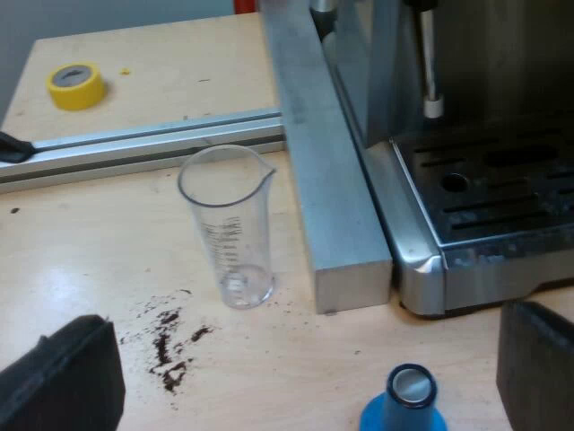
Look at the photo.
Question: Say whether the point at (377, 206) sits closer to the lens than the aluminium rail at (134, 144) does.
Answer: yep

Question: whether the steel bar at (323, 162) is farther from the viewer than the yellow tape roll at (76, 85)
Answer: nope

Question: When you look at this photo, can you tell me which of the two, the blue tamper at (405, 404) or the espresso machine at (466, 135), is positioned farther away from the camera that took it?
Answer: The espresso machine is deeper.

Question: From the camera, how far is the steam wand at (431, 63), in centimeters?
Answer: It's roughly 37.1 cm from the lens.

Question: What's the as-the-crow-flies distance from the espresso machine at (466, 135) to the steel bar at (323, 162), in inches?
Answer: Straight line: 4.4 in.

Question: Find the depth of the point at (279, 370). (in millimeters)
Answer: Looks like 362 mm.

